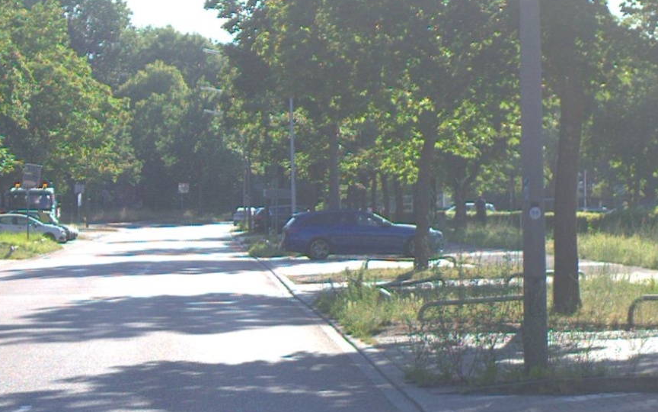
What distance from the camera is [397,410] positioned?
19.3 metres

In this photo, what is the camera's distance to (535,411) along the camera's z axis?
19.0m

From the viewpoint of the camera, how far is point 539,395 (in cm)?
2041

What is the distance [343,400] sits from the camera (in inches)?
799

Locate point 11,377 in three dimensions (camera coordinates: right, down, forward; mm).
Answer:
(-2710, 1446, 22133)

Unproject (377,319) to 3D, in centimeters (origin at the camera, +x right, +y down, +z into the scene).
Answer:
(58, 134, 3104)

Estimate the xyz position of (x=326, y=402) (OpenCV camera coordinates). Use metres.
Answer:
(-0.02, 1.49, 20.01)

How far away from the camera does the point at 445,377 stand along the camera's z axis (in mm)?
21588

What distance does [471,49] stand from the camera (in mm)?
34829

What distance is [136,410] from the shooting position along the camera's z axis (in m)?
18.9

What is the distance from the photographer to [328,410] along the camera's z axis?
1917 cm

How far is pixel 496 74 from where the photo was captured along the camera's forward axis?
33.3 metres
